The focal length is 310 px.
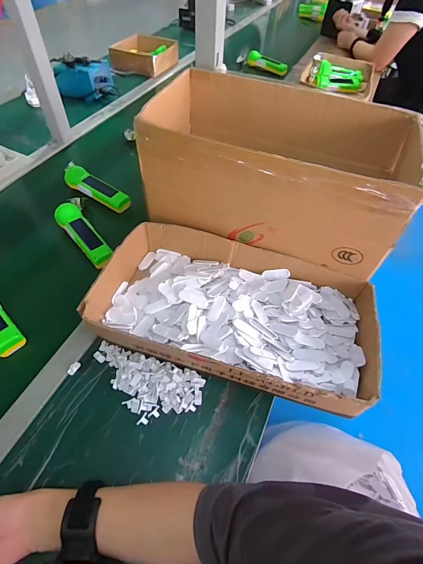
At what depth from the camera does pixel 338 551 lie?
0.701ft

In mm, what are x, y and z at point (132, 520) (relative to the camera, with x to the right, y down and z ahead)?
(-87, 263, 341)

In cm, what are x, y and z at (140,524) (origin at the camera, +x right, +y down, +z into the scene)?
(-7.8, 26.6, 34.0)

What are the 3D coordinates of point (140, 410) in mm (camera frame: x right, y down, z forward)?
(-101, 183, 442)

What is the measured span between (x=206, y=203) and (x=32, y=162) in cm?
55.9

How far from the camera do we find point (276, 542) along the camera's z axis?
0.841 feet

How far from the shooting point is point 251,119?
595 mm

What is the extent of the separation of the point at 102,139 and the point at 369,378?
0.91 meters

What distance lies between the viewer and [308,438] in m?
0.66

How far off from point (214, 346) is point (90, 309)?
0.20 metres

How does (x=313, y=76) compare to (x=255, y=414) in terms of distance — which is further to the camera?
(x=313, y=76)

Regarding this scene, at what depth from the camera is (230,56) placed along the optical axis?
5.723 ft

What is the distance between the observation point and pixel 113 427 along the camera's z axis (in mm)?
429

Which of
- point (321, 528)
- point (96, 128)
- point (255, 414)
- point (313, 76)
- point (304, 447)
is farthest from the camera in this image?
point (313, 76)

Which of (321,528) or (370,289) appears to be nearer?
(321,528)

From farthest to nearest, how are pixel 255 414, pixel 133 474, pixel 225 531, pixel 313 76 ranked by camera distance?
pixel 313 76
pixel 255 414
pixel 133 474
pixel 225 531

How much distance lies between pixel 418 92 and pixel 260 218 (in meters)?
1.28

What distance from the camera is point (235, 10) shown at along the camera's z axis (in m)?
1.91

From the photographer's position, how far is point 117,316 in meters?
0.51

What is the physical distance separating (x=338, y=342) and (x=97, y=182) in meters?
0.62

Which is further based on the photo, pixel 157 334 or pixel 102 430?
pixel 157 334

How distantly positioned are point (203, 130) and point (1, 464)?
25.88 inches

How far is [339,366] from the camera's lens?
45.5 cm
